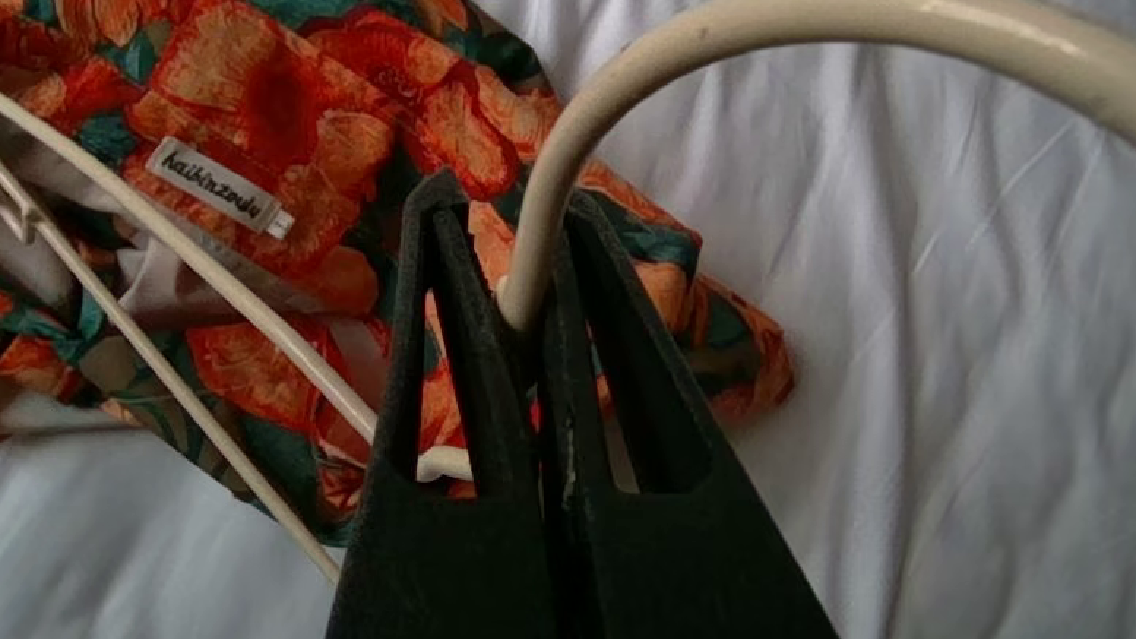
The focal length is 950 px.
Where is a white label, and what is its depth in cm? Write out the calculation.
Location: (182, 165)
Edges: (155, 151), (290, 226)
Size in the image = √((290 - 155)² + (226 - 151)²) = 154 px
Real size ≈ 5.9 cm
Depth = focal length × real size / size in the image = 950 × 5.9 / 154 = 36.4 cm
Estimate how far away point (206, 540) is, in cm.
41.1
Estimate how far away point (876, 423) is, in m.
0.45
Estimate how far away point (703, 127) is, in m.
0.44
